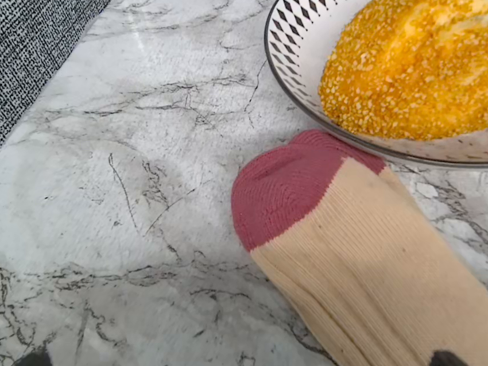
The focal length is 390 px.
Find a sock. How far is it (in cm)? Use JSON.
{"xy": [335, 232], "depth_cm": 16.8}
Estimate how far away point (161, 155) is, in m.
0.246
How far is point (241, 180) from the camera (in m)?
0.188
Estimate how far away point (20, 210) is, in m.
0.234
